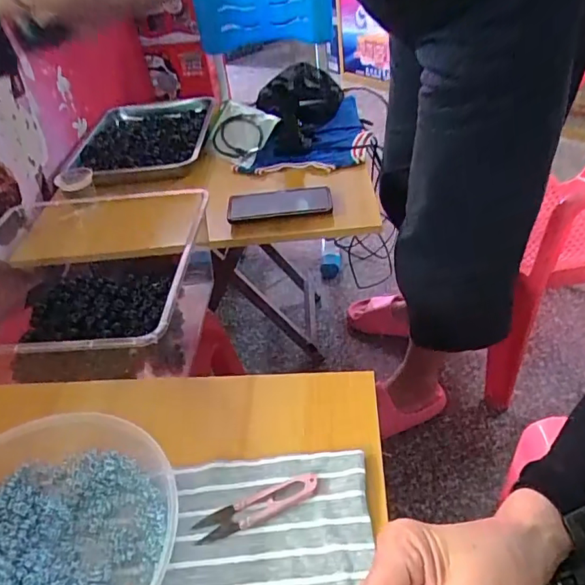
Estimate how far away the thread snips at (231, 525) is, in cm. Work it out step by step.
Endpoints: (197, 541), (317, 486)
Physical span: about 10.5 cm
Span in pixels = sqrt((317 - 197)^2 + (541 - 486)^2) = 132 px
Focal length: about 510 px
Depth = focal length * physical span / span in pixels = 510 * 10.5 / 132 = 40.6 cm
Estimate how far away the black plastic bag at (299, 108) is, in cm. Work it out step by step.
Endpoints: (332, 78), (275, 152)
Physical span: about 19.8 cm
Span in pixels = sqrt((332 - 275)^2 + (152 - 78)^2) = 93 px
Depth = focal length * physical span / span in pixels = 510 * 19.8 / 93 = 108.6 cm
